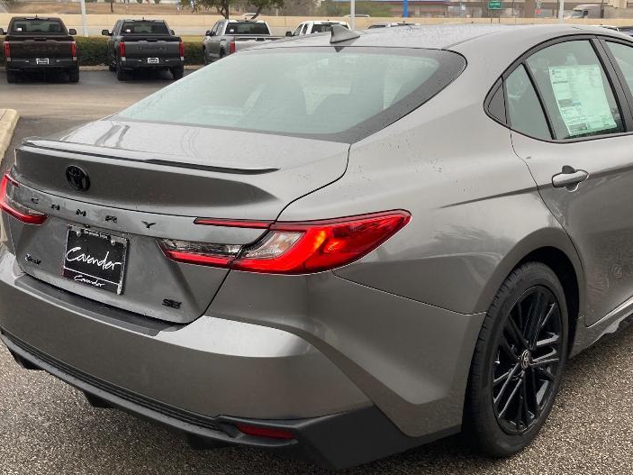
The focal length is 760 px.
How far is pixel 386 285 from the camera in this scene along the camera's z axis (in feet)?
7.21

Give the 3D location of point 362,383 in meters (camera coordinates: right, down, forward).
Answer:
(0.13, 0.43, 2.21)

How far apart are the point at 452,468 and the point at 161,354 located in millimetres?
1214

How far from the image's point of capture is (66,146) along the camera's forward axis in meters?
2.65

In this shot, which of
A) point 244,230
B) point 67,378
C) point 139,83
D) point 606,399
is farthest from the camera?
point 139,83

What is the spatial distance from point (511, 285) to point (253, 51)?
175 cm

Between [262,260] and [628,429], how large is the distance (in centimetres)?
184

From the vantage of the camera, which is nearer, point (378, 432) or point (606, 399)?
point (378, 432)

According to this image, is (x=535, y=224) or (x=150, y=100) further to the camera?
(x=150, y=100)

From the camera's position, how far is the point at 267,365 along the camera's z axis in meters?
2.10

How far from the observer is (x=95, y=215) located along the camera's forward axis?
2.41 meters

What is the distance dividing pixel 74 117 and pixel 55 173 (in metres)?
12.0

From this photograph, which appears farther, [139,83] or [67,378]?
[139,83]

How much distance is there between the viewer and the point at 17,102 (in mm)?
17094

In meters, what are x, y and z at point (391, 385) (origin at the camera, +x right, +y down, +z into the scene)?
(0.23, 0.44, 2.28)

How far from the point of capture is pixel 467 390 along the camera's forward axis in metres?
2.55

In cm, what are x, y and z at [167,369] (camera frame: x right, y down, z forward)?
(-43, 38, 224)

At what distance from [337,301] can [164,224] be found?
549 mm

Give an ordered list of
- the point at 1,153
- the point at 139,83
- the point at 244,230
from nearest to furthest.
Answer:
the point at 244,230
the point at 1,153
the point at 139,83

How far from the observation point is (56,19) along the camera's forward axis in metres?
23.3

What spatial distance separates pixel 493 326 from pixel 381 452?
57cm

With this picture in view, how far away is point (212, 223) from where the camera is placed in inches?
84.1

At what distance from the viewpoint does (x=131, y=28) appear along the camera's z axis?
24021 millimetres
